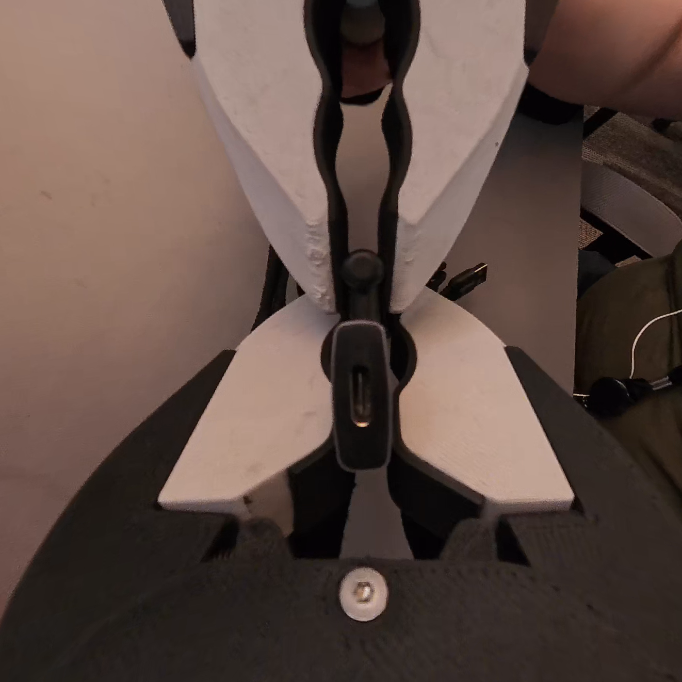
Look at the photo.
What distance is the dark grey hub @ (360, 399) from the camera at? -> 6 centimetres
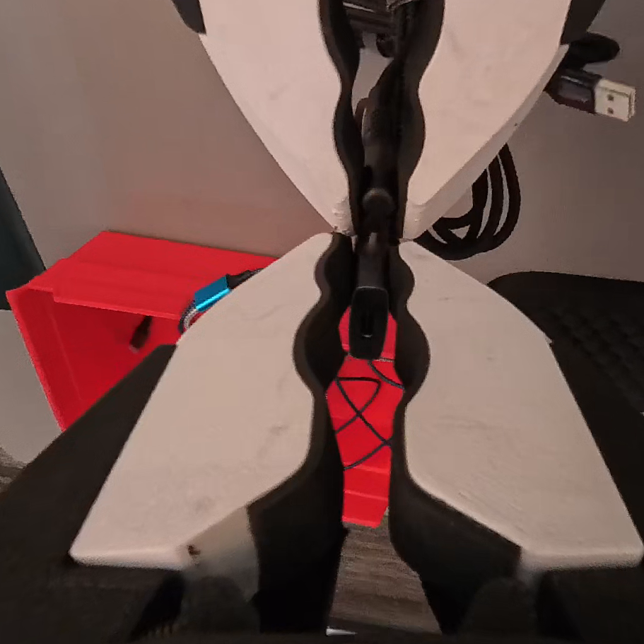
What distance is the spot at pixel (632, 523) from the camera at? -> 7 centimetres
